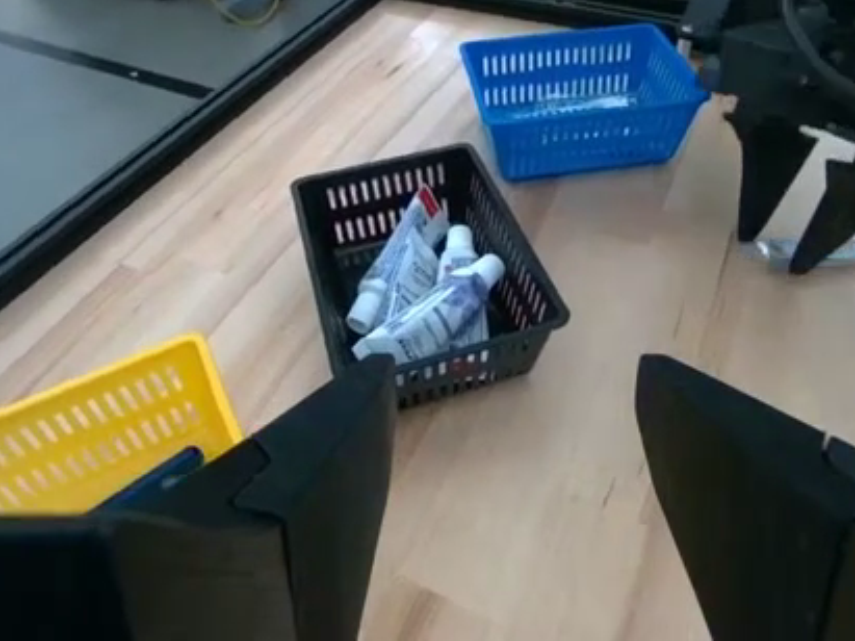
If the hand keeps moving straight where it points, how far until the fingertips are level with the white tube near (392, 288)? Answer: Something like 25.2 cm.
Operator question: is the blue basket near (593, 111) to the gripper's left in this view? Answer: no
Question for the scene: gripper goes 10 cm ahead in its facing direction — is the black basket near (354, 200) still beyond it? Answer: yes
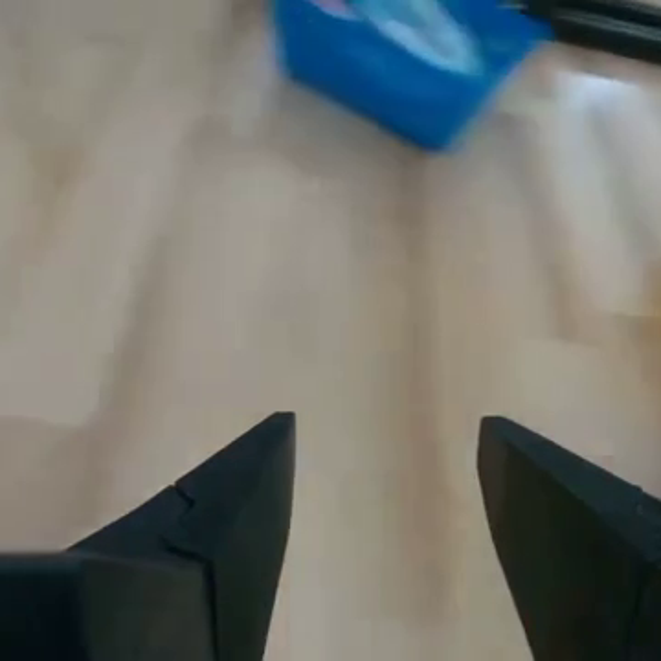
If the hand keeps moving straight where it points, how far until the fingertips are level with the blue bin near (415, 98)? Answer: Something like 28.0 cm.
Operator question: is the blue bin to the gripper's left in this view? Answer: no
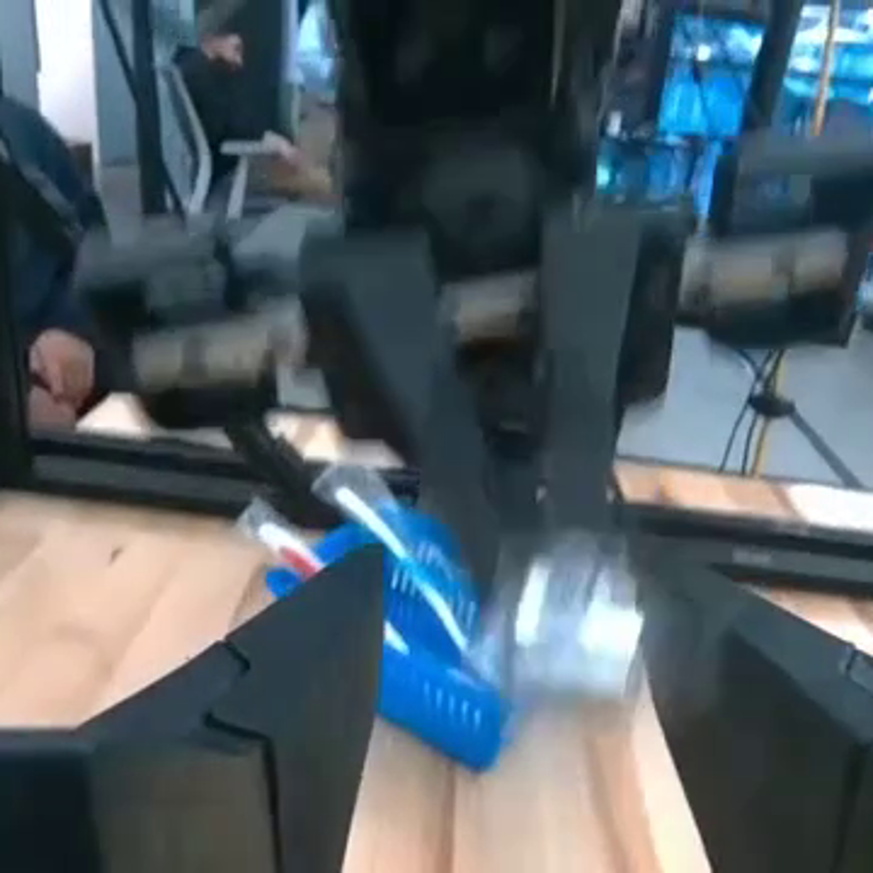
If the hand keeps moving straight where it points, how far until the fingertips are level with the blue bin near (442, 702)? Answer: Something like 21.0 cm.
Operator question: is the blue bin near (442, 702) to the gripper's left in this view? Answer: yes
